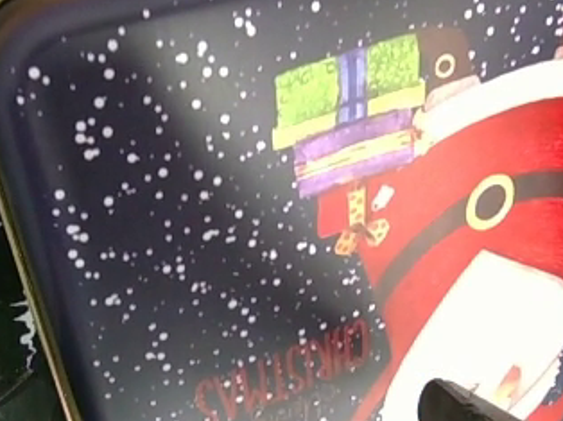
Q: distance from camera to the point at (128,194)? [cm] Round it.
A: 11 centimetres
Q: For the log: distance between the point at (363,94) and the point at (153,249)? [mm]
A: 45 millimetres
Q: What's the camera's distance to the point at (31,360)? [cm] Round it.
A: 17 centimetres
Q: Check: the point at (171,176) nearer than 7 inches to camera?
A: yes
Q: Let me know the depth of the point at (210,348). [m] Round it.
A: 0.13 metres
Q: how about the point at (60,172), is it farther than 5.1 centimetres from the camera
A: yes
